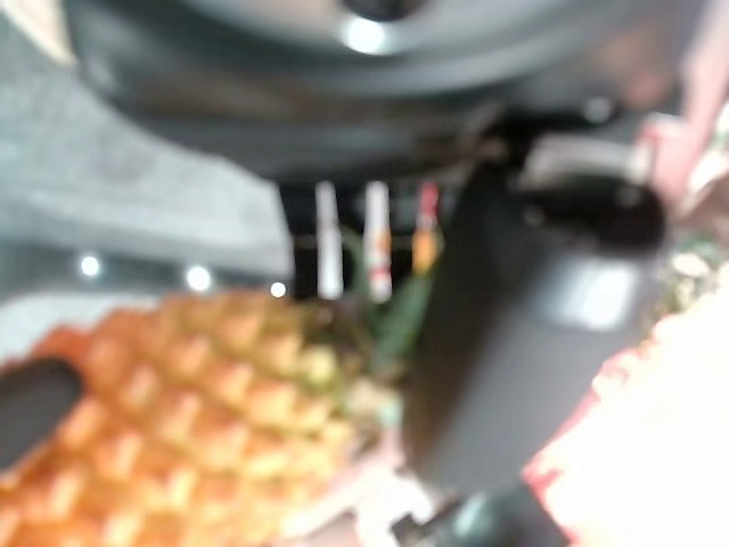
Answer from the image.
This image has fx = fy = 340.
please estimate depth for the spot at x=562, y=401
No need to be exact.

about 58 millimeters

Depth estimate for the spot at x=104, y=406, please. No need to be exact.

about 95 millimeters

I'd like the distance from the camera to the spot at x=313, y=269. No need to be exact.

about 134 millimeters

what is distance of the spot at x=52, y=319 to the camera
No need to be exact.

about 493 millimeters

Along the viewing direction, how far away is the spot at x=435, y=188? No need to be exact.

about 113 millimeters

